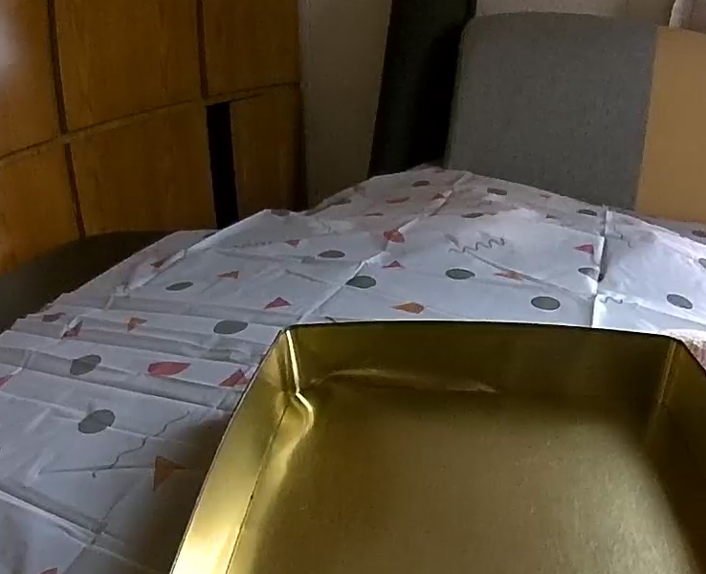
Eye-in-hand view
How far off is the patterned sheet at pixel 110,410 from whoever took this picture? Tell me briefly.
About 0.412 meters from the camera.
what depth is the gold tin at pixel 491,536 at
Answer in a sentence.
That's 0.275 meters.
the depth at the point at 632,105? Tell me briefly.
Approximately 0.973 meters.
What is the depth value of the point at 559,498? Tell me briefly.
Maybe 0.296 meters.
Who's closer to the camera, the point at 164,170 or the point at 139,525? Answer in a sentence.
The point at 139,525 is in front.
